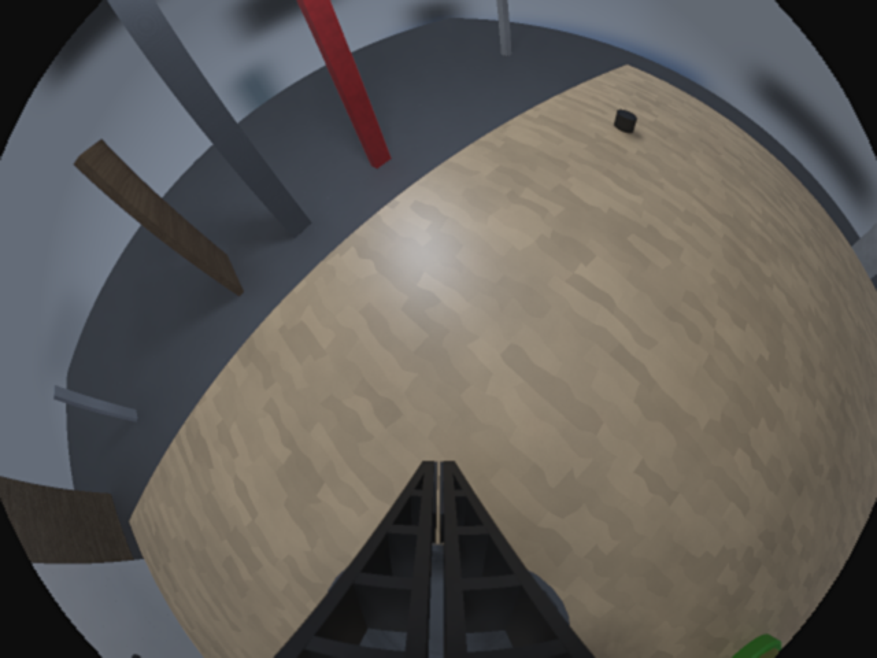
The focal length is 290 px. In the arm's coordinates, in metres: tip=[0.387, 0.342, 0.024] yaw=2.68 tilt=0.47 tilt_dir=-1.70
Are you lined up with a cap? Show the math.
Cap: pixel (625, 121)
Going straight down, the gripper lands at: (452, 464)
Error right in the image ≈ 0.172 m
Error up in the image ≈ 0.264 m
Image right, in the arm's axes = (cos(yaw), sin(yaw)) = (cos(2.68), sin(2.68)) = (-0.895, 0.445)
Image up, in the arm's axes = (-sin(yaw), cos(yaw)) = (-0.445, -0.895)
Move = error right × image right + error up × image up = 0.172 × (-0.895, 0.445) + 0.264 × (-0.445, -0.895) = (-0.271, -0.160) m
Target = tip + move = (0.387, 0.342) + (-0.271, -0.160) = (0.116, 0.182) m
Distance to move = √((-0.271)² + (-0.160)²) = 0.315 m
Lined up (within 0.02 m)? 0.315 ≥ 0.02, so no
